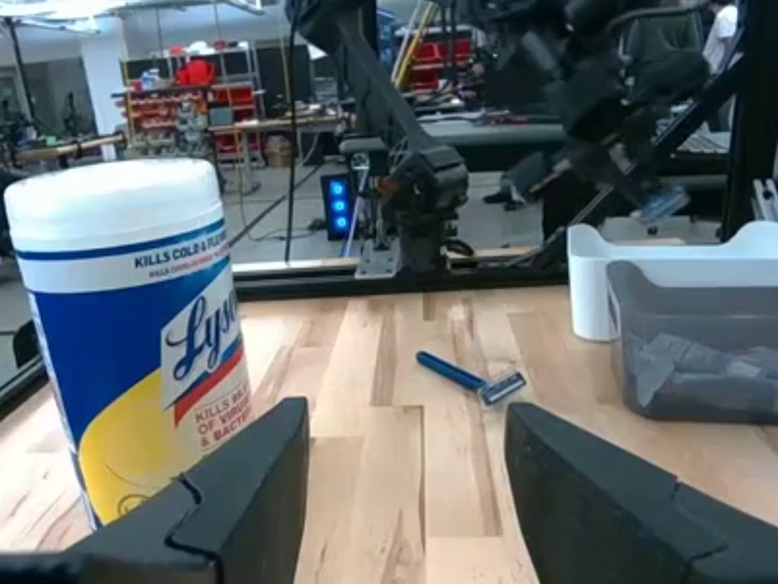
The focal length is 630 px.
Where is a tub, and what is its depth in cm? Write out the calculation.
Position in the image: (142, 330)
Endpoints: (43, 357), (237, 314)
Size in the image = √((237 - 43)² + (357 - 314)²) = 199 px
Actual size ≈ 9.3 cm
Distance from the camera = focal length × actual size / size in the image = 630 × 9.3 / 199 = 29.4 cm
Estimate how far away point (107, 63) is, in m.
3.713
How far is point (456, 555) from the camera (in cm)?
30.5
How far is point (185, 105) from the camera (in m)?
3.675
